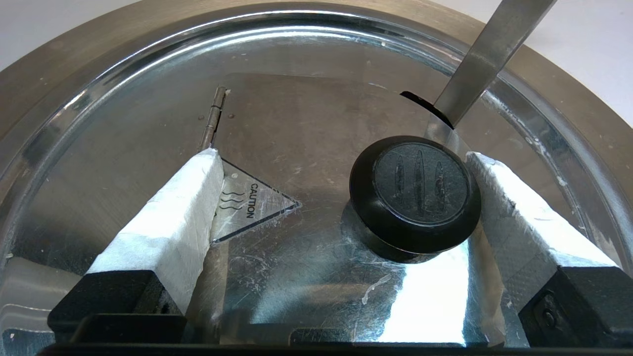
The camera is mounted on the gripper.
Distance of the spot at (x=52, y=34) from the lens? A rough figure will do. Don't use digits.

Eighteen centimetres.

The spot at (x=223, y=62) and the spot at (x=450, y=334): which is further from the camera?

The spot at (x=223, y=62).

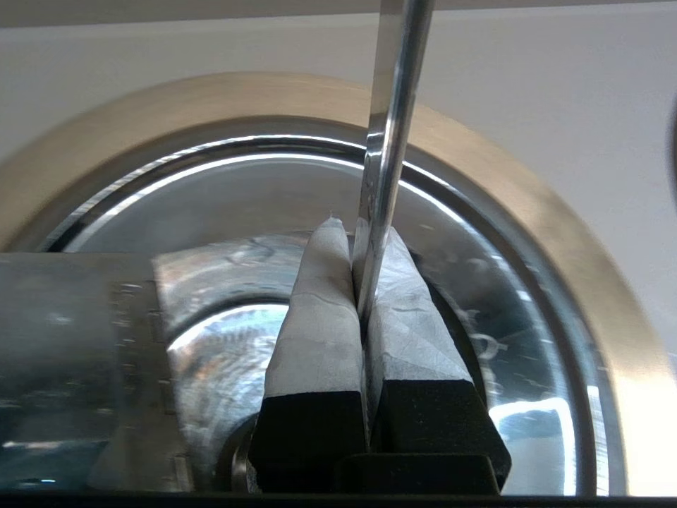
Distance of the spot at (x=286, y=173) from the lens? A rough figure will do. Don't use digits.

Twenty-two centimetres.

